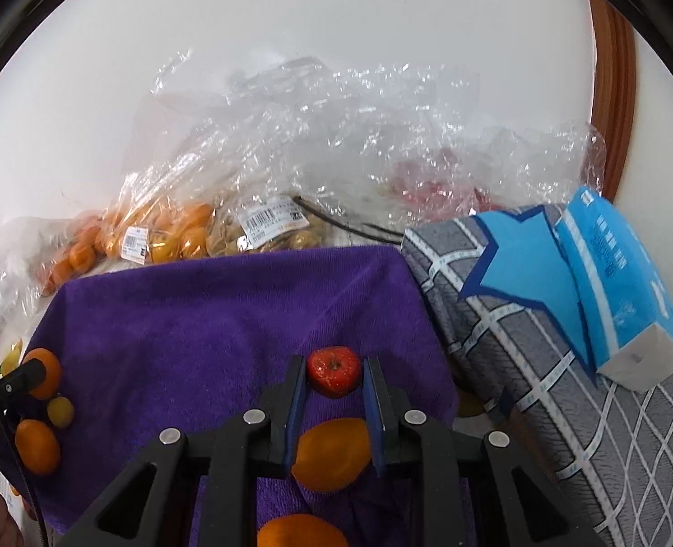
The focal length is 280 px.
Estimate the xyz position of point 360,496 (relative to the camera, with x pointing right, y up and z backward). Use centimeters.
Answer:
(1.1, -10.0, -9.5)

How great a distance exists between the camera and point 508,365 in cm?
10.5

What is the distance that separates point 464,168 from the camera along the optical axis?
10.06 inches

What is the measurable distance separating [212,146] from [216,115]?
3.8cm

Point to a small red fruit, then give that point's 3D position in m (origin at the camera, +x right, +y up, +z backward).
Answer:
(335, 370), at (0.000, -0.039, -0.106)

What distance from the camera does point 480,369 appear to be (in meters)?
0.13

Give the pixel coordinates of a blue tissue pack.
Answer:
(618, 275)

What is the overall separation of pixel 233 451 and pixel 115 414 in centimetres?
14.6

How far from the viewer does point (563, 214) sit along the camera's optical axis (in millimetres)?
192

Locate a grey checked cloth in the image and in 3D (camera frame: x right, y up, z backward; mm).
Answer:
[531,349], at (94, -34, -106)

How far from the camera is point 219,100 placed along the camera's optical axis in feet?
0.81

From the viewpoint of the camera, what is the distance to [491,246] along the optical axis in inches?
6.43

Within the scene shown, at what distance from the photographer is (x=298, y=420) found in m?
0.08

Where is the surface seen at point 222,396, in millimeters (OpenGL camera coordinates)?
(-66, -70, -139)

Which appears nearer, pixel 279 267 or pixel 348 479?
pixel 348 479

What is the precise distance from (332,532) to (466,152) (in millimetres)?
330

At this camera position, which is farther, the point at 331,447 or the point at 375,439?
the point at 331,447

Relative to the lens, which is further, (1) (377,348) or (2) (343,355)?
(1) (377,348)

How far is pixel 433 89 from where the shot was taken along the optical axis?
253mm

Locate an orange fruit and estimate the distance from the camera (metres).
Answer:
(333, 454), 0.095 metres
